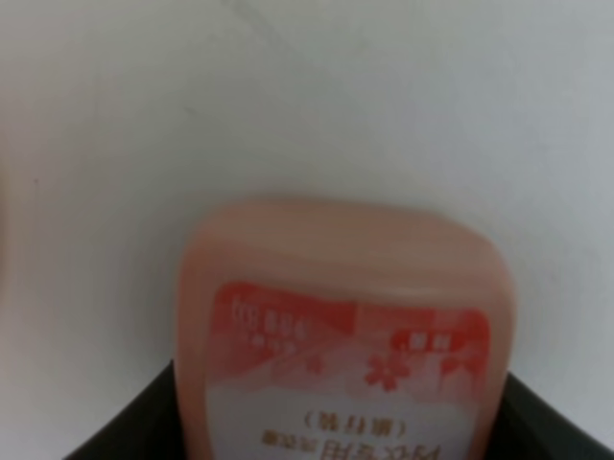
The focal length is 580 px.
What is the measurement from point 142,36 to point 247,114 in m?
0.024

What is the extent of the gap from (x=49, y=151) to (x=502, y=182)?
0.299ft

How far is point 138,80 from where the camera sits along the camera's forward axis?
0.113 meters

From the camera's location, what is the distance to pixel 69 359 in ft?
0.455

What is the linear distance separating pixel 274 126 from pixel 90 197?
1.65 inches

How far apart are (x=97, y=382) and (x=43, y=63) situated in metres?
0.074

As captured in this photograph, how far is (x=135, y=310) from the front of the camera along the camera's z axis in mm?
132

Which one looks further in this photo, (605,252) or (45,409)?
(45,409)

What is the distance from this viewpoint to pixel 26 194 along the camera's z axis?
123 mm

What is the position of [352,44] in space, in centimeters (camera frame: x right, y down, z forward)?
(0.9, -3.4, 10.9)

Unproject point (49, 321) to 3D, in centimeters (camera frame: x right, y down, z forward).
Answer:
(-5.9, 2.2, 13.5)

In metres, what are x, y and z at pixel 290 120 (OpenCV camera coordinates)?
(-0.003, -0.021, 0.114)

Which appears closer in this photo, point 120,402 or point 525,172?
point 525,172

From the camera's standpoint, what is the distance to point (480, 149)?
0.113m

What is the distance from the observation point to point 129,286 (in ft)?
0.426

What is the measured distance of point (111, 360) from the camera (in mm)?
138

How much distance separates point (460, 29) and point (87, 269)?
0.299 ft

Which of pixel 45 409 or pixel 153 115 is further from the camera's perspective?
pixel 45 409

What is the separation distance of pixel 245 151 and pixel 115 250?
1.45 inches

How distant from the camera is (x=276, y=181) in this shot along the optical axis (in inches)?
4.66

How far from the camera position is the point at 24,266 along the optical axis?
130 mm
